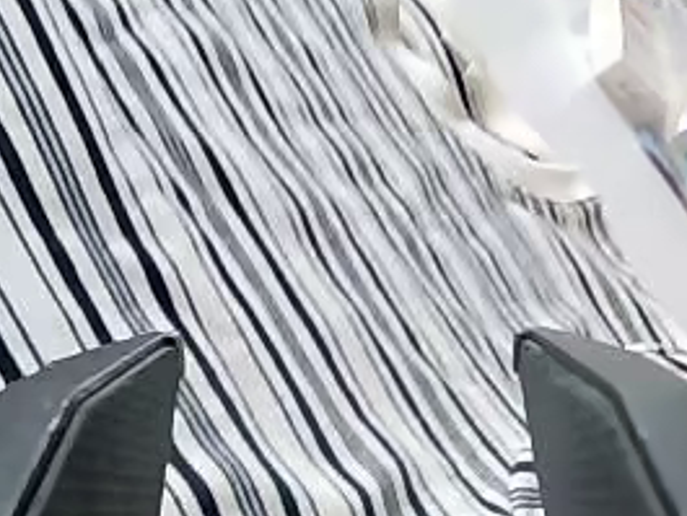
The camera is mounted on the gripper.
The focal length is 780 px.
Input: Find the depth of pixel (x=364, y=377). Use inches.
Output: 7.3 in
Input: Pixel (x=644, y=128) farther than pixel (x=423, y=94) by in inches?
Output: 9.7 in
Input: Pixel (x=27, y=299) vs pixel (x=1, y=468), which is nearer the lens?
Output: pixel (x=1, y=468)
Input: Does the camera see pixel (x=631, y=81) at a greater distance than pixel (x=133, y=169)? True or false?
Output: true
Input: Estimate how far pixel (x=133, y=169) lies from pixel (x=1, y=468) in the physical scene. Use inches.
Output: 4.3 in
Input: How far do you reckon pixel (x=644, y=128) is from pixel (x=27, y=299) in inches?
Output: 20.0 in
